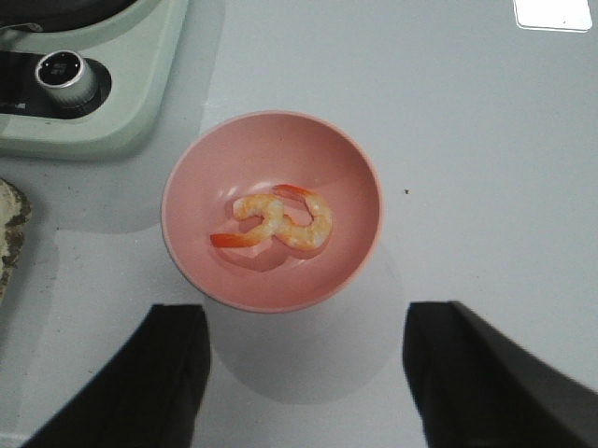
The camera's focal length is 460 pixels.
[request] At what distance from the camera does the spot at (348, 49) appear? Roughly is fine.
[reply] Approximately 41 centimeters.
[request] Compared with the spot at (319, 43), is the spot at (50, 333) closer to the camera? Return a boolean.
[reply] True
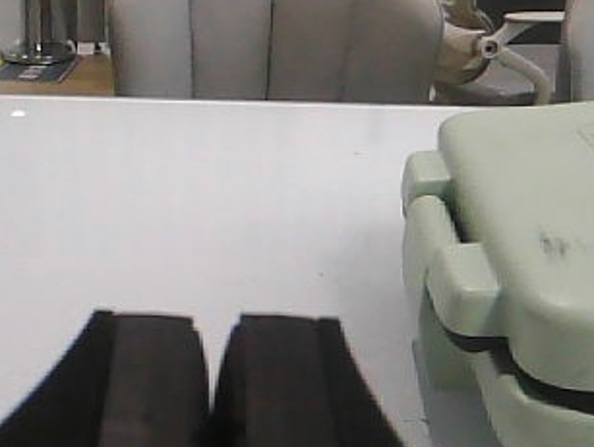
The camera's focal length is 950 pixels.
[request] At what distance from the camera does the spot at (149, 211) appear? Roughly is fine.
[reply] Approximately 68 centimeters.
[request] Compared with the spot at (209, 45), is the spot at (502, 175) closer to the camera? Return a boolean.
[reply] True
